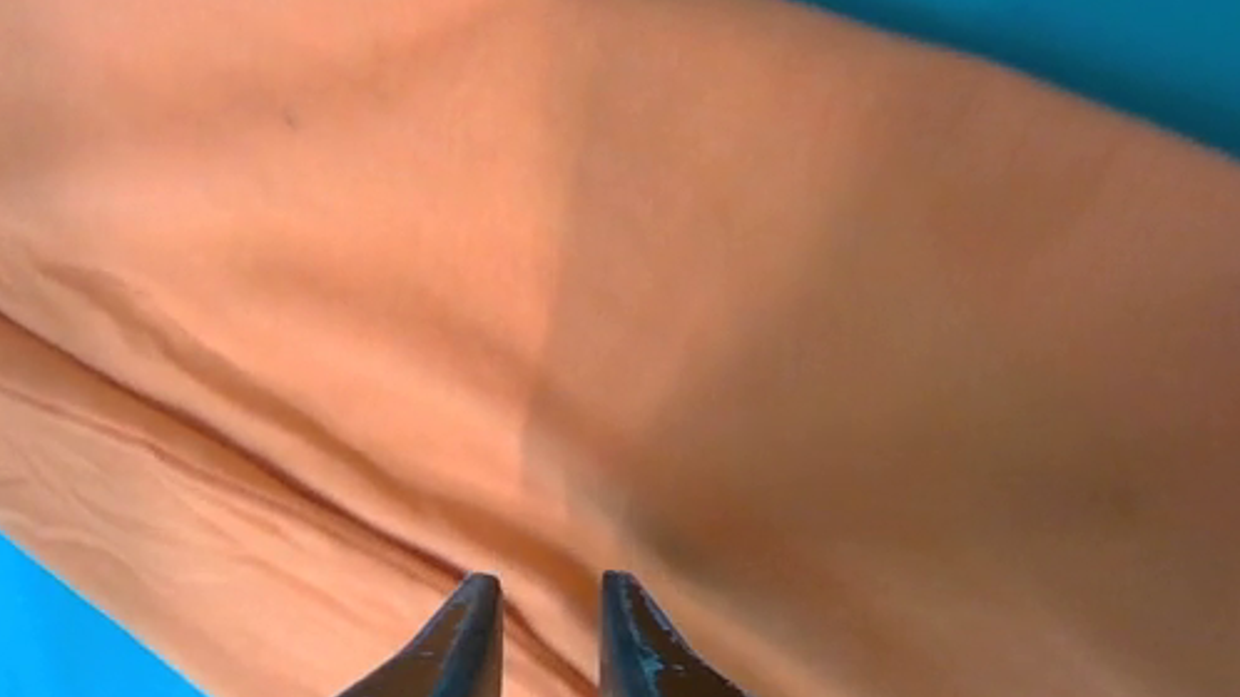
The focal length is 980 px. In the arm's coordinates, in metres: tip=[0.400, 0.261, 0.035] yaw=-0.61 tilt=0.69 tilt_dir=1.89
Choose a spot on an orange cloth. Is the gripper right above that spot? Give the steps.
Orange cloth: pixel (364, 232)
Where the gripper would land: (599, 546)
Gap right in the image ≈ -0.043 m
Gap up in the image ≈ 0.046 m
Image right, in the arm's axes = (cos(yaw), sin(yaw)) = (cos(-0.61), sin(-0.61)) = (0.820, -0.573)
Image up, in the arm's axes = (-sin(yaw), cos(yaw)) = (0.573, 0.820)
Move = gap right · image right + gap up · image up = -0.043 · (0.820, -0.573) + 0.046 · (0.573, 0.820) = (-0.009, 0.062) m
Goal = tip + move = (0.400, 0.261) + (-0.009, 0.062) = (0.391, 0.323) m
Length of the move = √((-0.009)² + 0.062²) = 0.063 m
Lined up (within 0.02 m)? 0.063 ≥ 0.02, so no
